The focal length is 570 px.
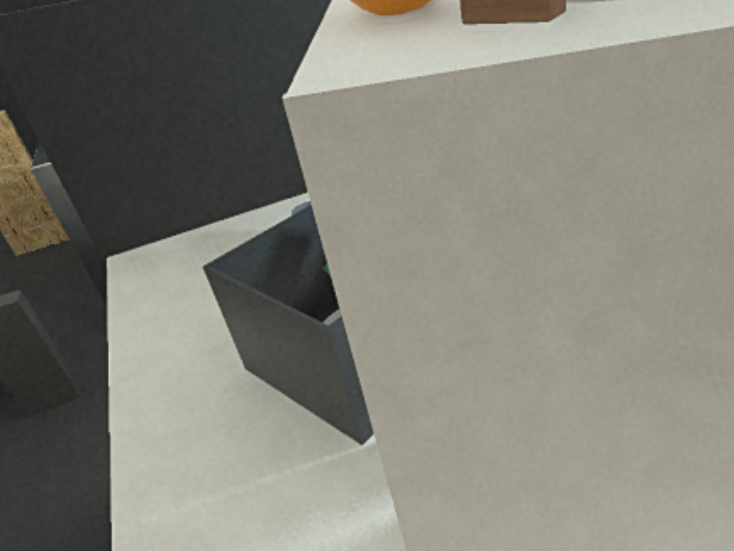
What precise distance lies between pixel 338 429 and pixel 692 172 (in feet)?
2.324

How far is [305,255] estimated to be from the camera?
105.2cm

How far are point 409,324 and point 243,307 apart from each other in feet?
2.029

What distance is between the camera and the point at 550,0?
0.272 metres

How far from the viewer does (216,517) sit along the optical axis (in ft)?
2.589

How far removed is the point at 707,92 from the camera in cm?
23.2

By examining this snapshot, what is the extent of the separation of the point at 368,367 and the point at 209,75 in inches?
49.67

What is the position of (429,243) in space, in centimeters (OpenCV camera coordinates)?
(3.1, -1.6, 27.6)

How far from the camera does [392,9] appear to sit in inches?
13.69

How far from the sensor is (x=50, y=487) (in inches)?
71.81

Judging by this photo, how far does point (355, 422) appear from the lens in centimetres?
81.2

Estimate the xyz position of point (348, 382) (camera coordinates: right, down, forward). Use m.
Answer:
(-0.024, 0.144, 0.775)

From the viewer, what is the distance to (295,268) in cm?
104.4

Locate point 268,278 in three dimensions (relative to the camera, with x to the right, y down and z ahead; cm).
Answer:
(-16.9, 0.6, 100.8)

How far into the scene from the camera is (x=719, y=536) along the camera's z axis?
1.354 ft
